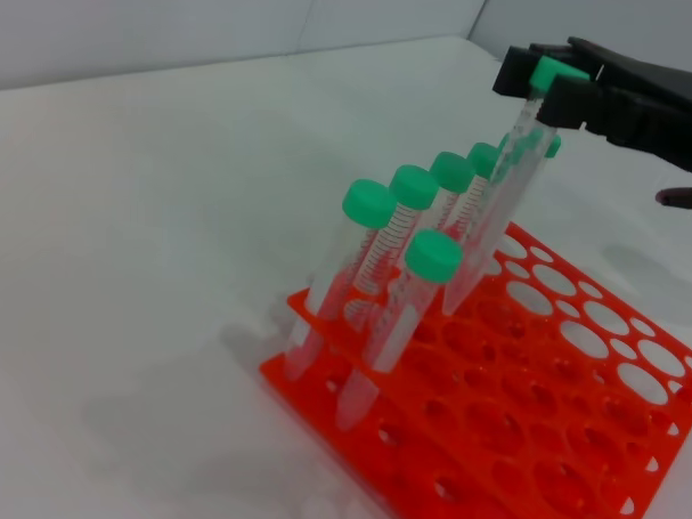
* **the spot at pixel (x=286, y=104) depth (from camera):** 0.59 m
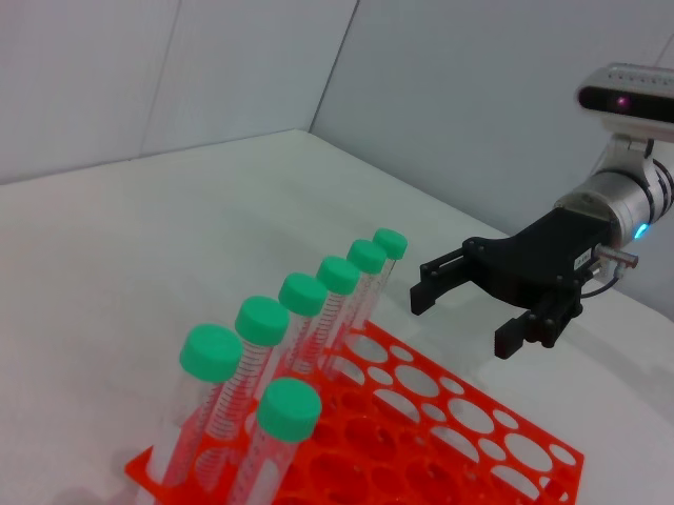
* **the spot at pixel (x=441, y=86) depth (from camera):** 0.88 m
